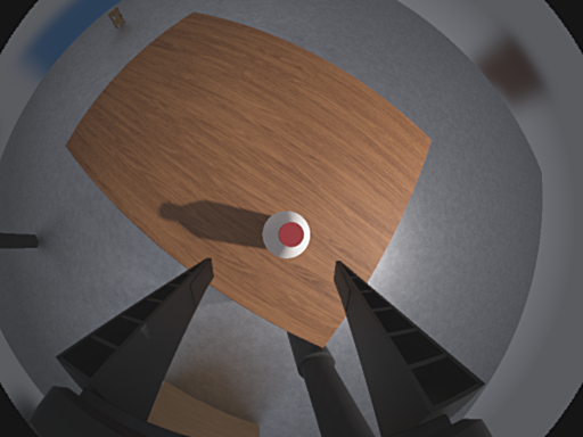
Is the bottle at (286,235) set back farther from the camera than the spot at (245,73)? No
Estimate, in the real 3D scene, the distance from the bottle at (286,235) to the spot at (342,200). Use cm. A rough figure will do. 24cm
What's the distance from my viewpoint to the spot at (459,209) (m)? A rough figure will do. 1.53m
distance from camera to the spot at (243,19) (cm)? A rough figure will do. 139cm
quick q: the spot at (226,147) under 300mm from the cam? No
